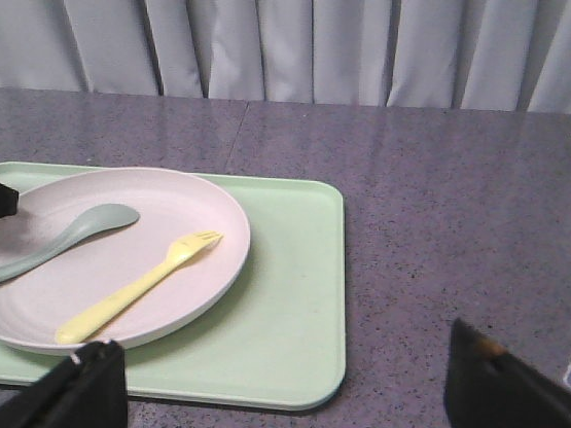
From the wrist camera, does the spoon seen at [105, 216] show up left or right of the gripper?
Left

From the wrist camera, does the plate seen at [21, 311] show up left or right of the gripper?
Left

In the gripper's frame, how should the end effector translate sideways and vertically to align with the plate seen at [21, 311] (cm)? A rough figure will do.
Left: 19 cm / down: 11 cm

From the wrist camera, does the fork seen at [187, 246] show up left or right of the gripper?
Left

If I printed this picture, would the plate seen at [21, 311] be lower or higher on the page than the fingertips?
Higher

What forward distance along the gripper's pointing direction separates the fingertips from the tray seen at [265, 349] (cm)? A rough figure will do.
20 cm

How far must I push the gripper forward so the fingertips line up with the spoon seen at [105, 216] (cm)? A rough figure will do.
33 cm

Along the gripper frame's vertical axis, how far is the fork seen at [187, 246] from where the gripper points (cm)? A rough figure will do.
Down: 9 cm

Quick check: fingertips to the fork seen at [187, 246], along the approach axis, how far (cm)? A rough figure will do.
29 cm

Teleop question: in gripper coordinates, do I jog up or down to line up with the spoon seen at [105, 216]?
Down

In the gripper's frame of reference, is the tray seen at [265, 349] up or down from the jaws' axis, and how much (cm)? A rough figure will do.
Down: 13 cm

